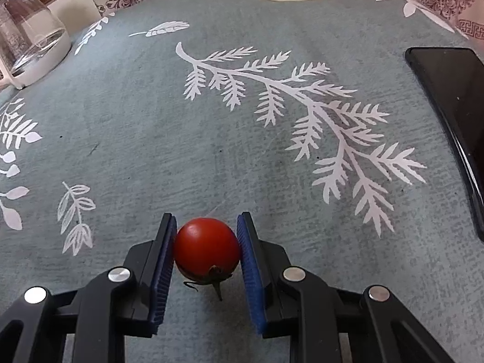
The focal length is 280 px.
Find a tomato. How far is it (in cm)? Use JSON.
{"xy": [206, 246], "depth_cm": 10.2}
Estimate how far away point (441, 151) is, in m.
0.13
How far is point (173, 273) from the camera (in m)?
0.14
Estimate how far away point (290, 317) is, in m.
0.06
